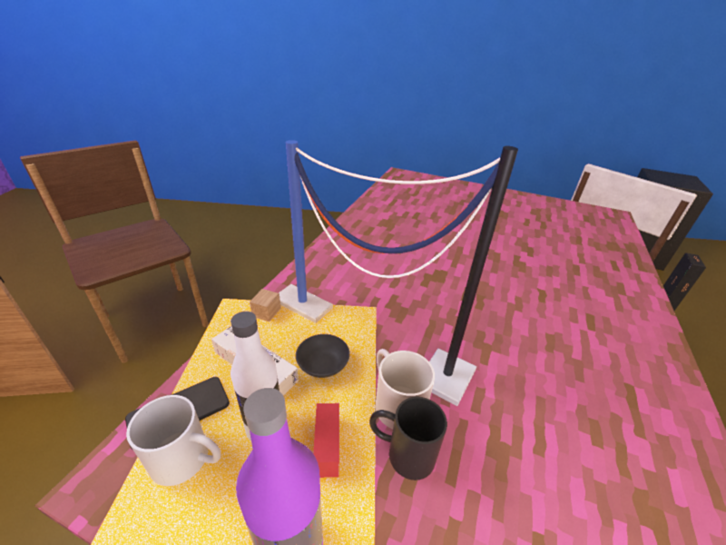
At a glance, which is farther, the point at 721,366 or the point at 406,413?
the point at 721,366

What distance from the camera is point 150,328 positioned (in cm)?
187.0

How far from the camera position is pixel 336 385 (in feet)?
2.12

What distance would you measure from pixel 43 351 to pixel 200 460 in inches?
53.09

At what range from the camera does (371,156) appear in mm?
2748

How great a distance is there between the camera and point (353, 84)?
2.47m

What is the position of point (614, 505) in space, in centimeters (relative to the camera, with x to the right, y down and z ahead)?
(35.2, 32.5, 50.8)

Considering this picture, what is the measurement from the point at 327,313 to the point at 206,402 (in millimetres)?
295

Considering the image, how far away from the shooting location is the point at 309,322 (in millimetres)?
771

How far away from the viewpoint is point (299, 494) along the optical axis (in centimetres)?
31.3

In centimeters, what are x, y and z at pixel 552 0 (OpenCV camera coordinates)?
(111.2, -159.7, 213.3)

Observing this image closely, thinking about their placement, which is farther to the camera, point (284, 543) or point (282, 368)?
point (282, 368)

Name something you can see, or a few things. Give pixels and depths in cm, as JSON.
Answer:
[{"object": "bowl", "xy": [322, 355], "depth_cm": 69.5}, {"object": "mug", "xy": [418, 427], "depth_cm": 56.1}, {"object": "block", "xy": [265, 304], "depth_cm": 74.7}]

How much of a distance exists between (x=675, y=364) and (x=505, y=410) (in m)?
0.40

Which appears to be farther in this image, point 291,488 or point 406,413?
point 406,413

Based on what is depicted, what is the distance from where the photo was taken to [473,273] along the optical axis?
525mm

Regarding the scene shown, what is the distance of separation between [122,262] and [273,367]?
54.83 inches

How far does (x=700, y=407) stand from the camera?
2.116 feet
